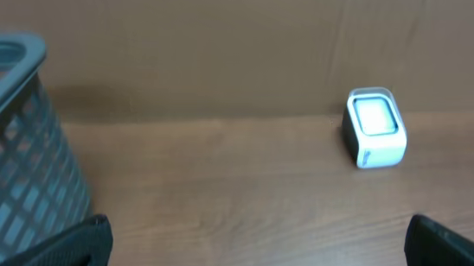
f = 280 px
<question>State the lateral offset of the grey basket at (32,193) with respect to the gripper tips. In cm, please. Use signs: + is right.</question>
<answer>-23.6</answer>
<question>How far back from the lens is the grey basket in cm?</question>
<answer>29.7</answer>
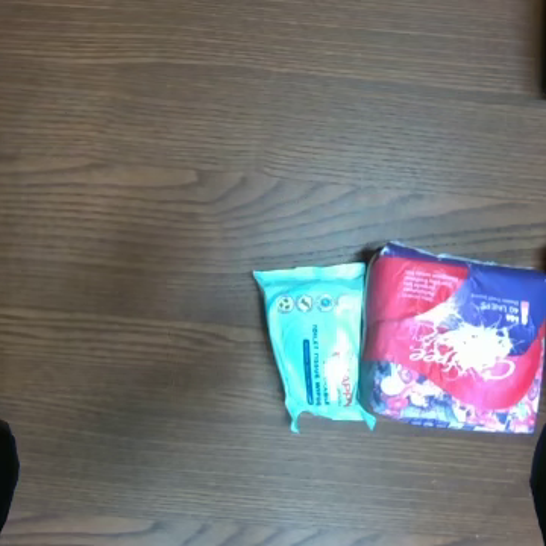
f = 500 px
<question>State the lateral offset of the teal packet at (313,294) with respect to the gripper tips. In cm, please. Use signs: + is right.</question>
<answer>3.6</answer>
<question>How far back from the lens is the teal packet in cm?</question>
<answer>37.8</answer>
